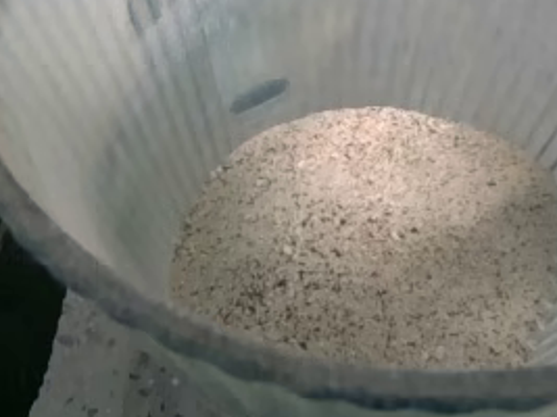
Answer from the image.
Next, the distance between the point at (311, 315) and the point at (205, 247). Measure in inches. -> It comes to 1.1 inches.
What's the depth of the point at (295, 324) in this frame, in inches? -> I'd say 5.7 inches.
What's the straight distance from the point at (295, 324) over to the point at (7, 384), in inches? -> The distance is about 2.7 inches.
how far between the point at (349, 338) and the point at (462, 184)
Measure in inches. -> The distance is about 1.8 inches.
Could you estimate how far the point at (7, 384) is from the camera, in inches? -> It's about 3.5 inches away.
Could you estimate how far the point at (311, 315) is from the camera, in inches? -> 5.8 inches, roughly.
